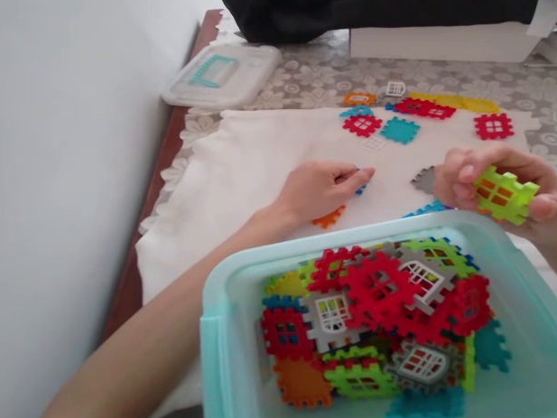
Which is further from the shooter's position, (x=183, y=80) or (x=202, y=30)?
(x=202, y=30)

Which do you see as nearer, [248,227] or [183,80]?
[248,227]

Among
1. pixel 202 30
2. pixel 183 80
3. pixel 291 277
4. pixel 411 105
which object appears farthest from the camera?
pixel 202 30

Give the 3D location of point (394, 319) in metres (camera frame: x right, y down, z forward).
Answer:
(0.091, 0.112, 0.235)

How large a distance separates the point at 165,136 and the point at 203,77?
186 millimetres

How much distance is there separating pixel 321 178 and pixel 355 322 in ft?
0.601

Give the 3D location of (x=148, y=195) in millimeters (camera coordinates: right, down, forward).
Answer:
(-186, -30, 458)

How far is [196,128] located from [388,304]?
1.451 ft

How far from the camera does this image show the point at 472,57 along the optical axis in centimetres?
45.1

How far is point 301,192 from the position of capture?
33.0 centimetres

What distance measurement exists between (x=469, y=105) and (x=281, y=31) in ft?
1.329

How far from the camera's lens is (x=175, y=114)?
528mm

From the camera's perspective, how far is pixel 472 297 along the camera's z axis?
9.14 inches

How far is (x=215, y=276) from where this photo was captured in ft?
0.797

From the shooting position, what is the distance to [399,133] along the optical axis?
40.6 centimetres

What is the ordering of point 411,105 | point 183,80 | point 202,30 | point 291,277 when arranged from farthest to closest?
1. point 202,30
2. point 183,80
3. point 411,105
4. point 291,277

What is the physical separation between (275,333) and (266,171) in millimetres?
245

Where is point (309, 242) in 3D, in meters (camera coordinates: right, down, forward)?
(0.025, 0.034, 0.237)

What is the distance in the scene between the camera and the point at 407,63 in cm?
47.9

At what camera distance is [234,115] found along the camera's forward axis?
450mm

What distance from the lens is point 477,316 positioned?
0.239 m

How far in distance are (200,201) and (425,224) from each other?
29.0cm
